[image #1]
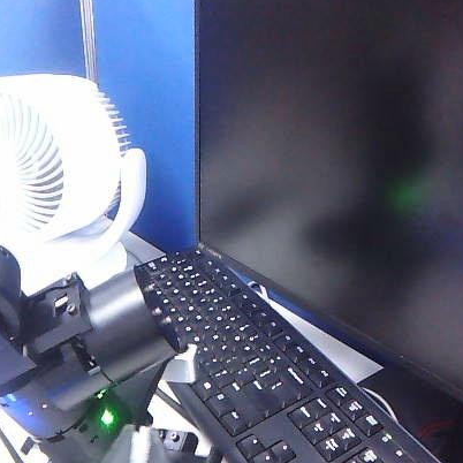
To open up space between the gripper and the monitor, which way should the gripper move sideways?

left

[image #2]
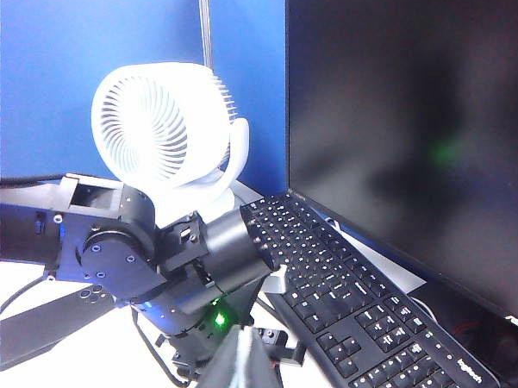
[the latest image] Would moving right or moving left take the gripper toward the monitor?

right

